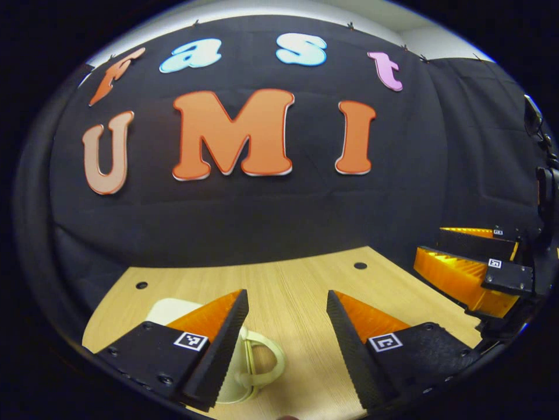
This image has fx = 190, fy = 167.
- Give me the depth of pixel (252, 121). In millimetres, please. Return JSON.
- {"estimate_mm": 508}
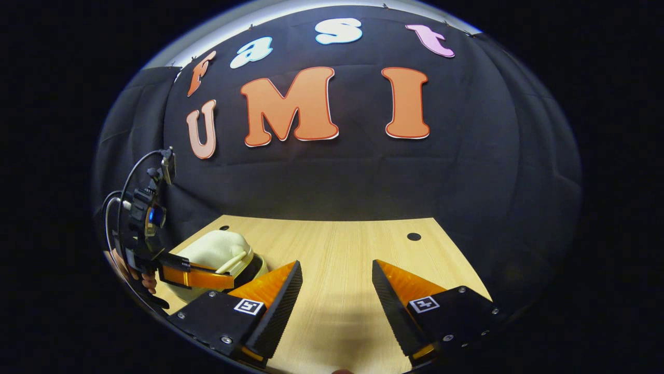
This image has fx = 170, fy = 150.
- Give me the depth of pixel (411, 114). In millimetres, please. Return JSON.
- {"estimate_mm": 447}
